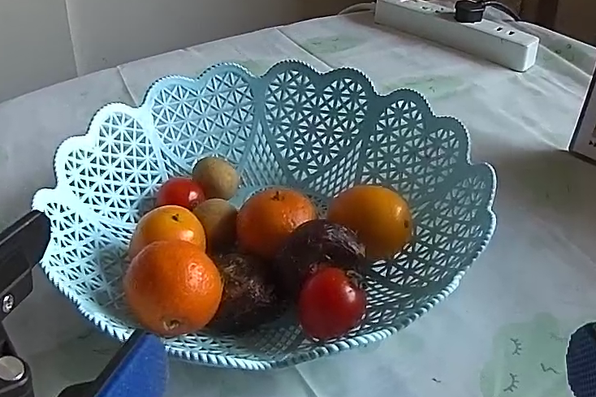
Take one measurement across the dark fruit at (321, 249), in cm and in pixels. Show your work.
Physical span ~ 3.8 cm
Endpoints: (276, 268), (357, 236)
Span in pixels = sqrt((357 - 276)**2 + (268 - 236)**2) = 87 px
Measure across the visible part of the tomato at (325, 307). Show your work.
Physical span ~ 2.8 cm
Endpoints: (304, 330), (353, 280)
Span in pixels = sqrt((353 - 304)**2 + (330 - 280)**2) = 70 px
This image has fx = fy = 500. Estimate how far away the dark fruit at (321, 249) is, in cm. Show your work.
Depth = focal length * physical span / span in pixels = 500 * 3.8 / 87 = 21.8 cm
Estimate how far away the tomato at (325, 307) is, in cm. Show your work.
Depth = focal length * physical span / span in pixels = 500 * 2.8 / 70 = 20.0 cm
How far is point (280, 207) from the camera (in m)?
0.23
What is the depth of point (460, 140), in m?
0.26
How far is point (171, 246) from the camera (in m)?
0.18
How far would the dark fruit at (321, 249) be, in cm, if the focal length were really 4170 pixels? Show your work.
Depth = focal length * physical span / span in pixels = 4170 * 3.8 / 87 = 182.1 cm
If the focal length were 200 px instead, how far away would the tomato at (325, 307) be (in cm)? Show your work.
Depth = focal length * physical span / span in pixels = 200 * 2.8 / 70 = 8.0 cm
